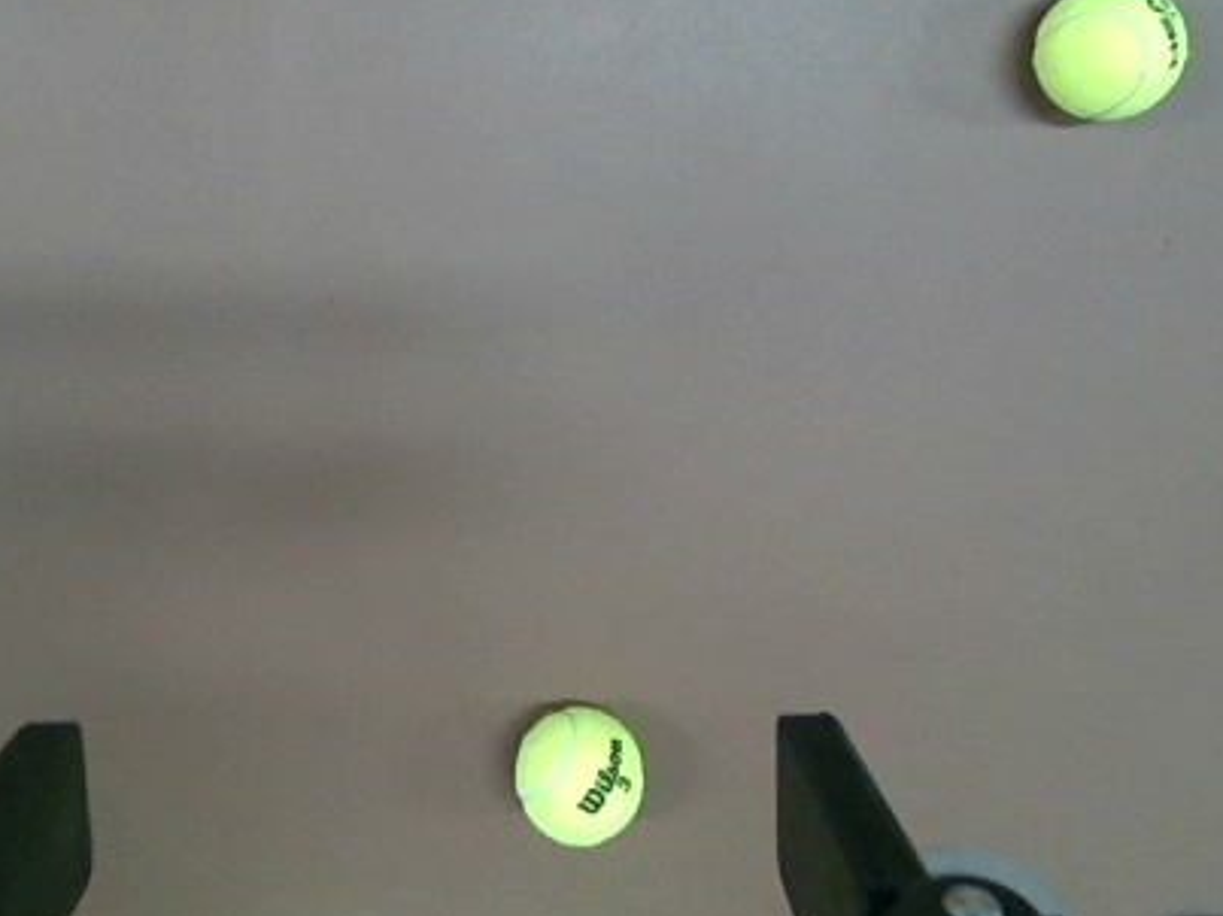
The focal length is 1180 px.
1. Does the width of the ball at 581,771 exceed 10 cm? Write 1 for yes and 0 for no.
0
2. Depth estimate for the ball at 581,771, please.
The estimated depth of the ball at 581,771 from the camera is 60.0 cm.
